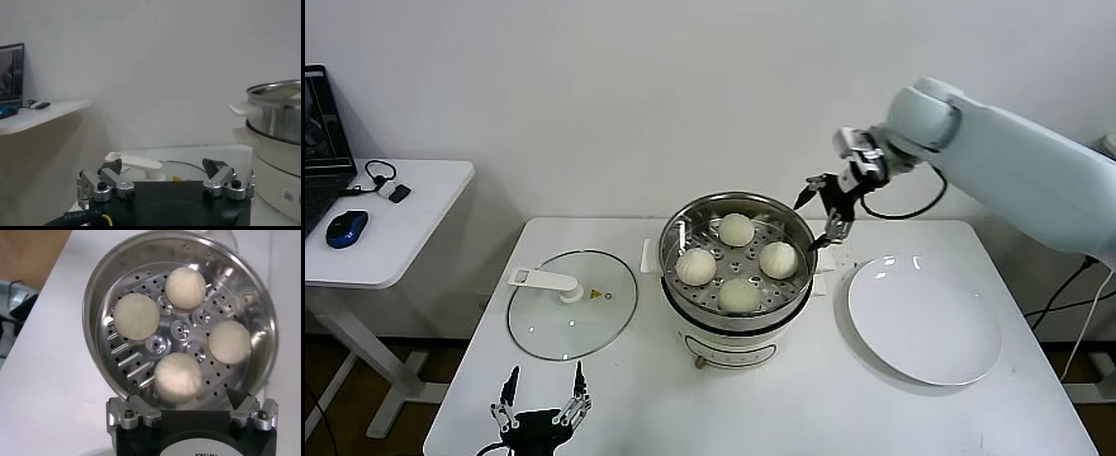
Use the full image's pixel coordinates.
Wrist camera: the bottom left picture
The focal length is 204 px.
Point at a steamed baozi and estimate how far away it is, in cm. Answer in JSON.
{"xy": [185, 286], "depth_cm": 34.4}
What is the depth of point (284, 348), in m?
0.574
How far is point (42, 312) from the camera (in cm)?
45.9
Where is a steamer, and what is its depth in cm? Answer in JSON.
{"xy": [180, 316], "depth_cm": 37.0}
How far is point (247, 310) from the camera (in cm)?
37.8
